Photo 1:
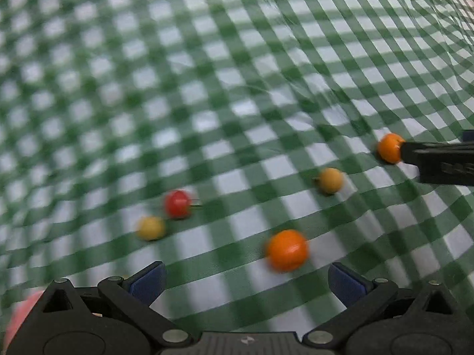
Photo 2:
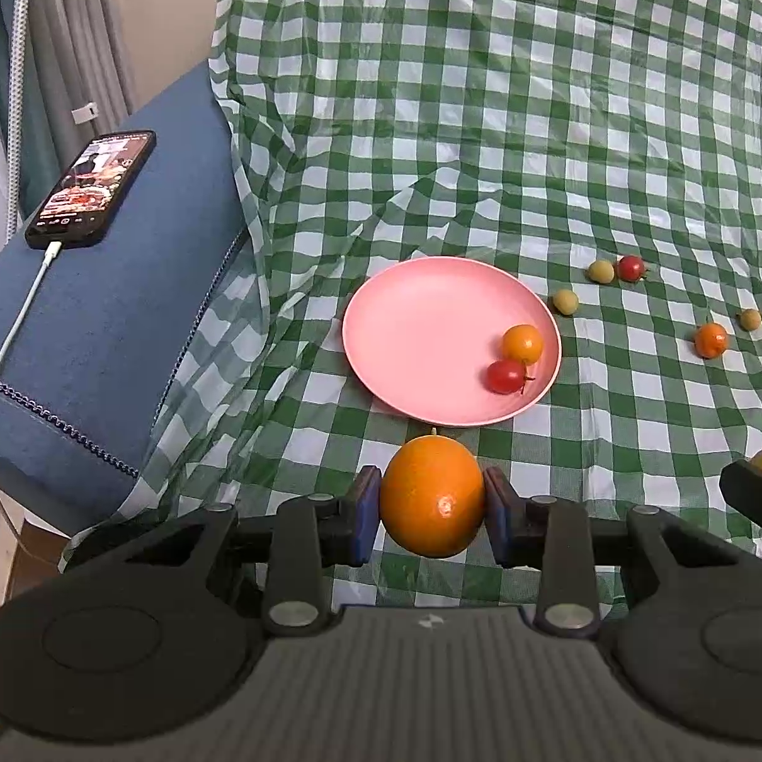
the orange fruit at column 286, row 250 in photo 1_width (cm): 4
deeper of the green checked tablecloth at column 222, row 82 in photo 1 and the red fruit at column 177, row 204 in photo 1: green checked tablecloth
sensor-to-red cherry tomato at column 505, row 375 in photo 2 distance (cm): 39
